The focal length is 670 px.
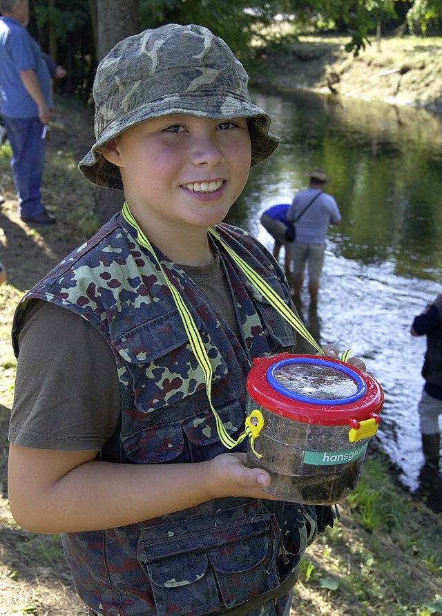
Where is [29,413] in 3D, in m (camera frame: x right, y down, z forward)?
(-0.39, 0.21, 1.36)

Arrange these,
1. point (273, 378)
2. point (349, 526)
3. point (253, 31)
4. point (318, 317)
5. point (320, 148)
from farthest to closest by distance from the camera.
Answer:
point (320, 148) → point (253, 31) → point (318, 317) → point (349, 526) → point (273, 378)

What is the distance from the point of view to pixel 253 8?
12953 millimetres

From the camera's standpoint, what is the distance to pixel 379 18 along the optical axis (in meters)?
10.7

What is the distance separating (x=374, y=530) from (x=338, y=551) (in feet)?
1.89

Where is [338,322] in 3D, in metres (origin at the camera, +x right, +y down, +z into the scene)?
(1.47, 0.19, 8.40)

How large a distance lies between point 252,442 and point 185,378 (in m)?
0.21

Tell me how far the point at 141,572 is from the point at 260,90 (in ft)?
102

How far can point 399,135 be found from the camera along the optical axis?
21.0m

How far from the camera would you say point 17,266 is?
6379 millimetres

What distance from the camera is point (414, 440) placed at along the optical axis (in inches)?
245

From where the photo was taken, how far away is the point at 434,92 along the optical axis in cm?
2662

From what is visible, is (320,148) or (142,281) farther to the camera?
(320,148)

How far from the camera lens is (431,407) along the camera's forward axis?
18.7 feet

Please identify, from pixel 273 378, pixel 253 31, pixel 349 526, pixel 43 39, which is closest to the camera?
pixel 273 378

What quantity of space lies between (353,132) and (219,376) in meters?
21.3

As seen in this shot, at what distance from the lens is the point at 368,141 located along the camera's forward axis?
20.0 meters

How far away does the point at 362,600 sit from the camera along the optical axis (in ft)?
11.3

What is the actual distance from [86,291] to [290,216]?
7.17m

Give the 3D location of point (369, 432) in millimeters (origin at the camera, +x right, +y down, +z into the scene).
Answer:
(300, 251, 1353)

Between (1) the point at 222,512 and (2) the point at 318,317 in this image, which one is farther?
(2) the point at 318,317

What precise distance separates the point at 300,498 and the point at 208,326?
1.49 ft

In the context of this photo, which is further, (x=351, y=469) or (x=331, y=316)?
(x=331, y=316)
